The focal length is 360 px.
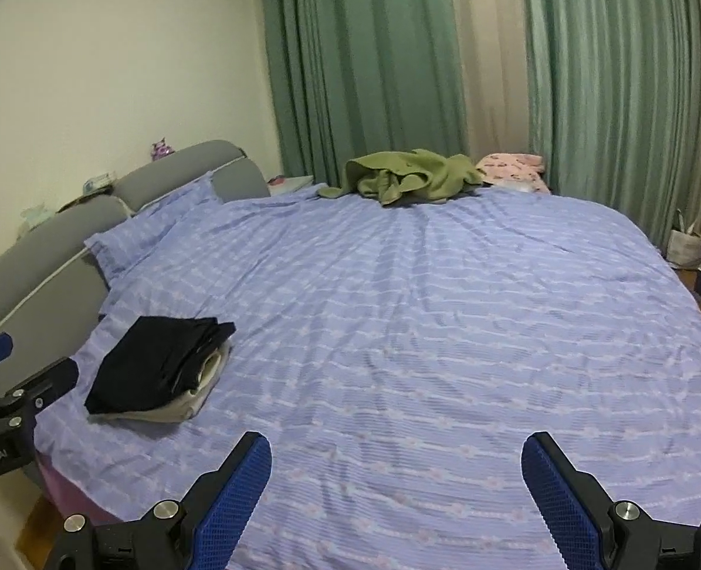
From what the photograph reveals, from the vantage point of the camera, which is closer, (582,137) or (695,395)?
(695,395)

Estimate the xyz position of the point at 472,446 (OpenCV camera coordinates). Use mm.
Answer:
(184, 244, 492)

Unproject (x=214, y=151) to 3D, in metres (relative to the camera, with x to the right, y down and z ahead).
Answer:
(-0.726, -0.716, 1.745)

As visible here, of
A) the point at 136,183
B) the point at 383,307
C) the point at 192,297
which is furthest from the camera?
the point at 136,183

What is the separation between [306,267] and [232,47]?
6.569 feet

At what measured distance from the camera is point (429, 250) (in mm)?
1061

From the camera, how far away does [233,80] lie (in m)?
2.113

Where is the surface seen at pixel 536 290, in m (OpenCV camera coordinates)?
(0.463, 0.004, 0.827)

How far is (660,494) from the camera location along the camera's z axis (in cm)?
32.4

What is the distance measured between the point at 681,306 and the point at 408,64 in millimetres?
2079

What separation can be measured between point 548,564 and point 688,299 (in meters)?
0.924

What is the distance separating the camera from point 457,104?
207.3cm

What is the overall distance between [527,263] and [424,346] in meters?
0.464

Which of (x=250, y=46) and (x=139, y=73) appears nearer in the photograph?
(x=139, y=73)

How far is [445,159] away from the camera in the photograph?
1541 millimetres

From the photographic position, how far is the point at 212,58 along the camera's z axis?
1.880 m

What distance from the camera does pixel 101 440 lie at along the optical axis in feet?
1.952

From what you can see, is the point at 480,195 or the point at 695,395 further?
the point at 480,195

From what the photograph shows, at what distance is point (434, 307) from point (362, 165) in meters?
1.055

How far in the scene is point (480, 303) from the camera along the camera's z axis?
80.6 cm

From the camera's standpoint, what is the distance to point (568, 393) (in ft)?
1.763

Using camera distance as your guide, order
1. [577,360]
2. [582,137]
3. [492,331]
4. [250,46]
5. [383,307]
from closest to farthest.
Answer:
[577,360] < [492,331] < [383,307] < [582,137] < [250,46]

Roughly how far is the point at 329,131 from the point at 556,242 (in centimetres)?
181.9
